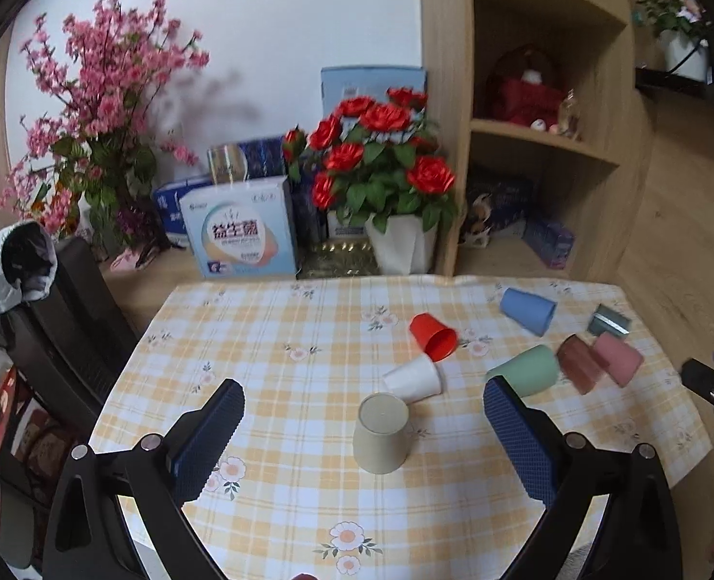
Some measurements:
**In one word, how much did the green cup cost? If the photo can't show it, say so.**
Unknown

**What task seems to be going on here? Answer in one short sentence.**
A two-armed robot seems to be getting ready to pick up or arrange the cups scattered on the table.

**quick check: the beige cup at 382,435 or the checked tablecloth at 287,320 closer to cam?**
The beige cup is closer to the camera.

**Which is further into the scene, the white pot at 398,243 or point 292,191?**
It's point 292,191.

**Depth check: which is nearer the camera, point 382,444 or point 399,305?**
Point 382,444 is closest.

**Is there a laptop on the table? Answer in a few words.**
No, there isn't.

